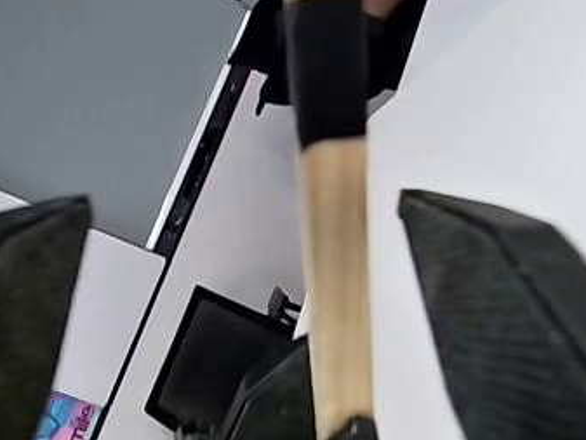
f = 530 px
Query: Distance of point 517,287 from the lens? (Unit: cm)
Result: 6.9 cm
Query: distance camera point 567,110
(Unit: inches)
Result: 15.9 in
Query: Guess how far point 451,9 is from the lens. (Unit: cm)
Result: 73.4 cm
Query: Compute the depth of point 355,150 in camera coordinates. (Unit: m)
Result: 0.085 m
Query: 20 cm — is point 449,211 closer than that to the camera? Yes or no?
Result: yes
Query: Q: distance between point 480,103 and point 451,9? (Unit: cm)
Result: 26.1 cm
